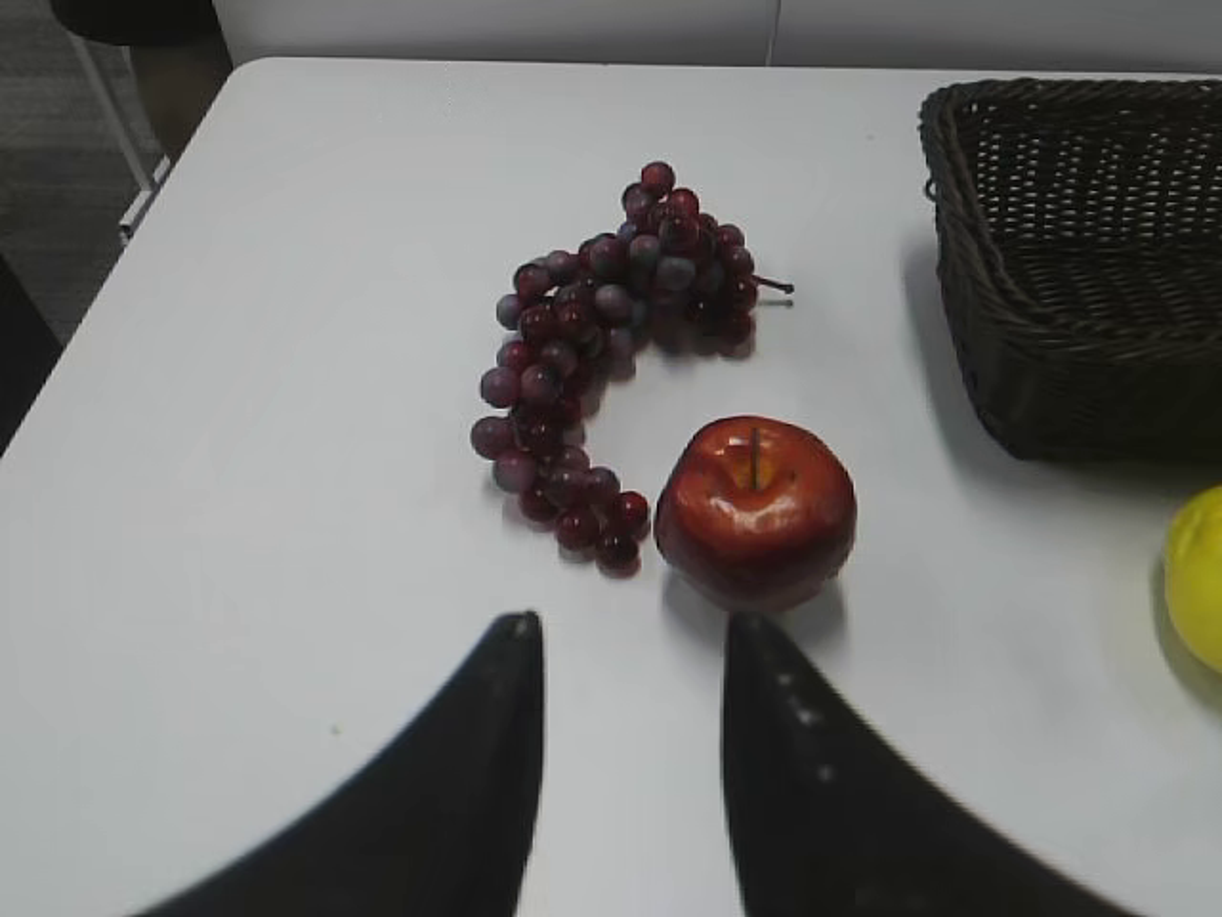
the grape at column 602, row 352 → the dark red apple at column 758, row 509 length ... 0.164 metres
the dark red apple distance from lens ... 0.324 metres
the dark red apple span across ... 0.068 metres
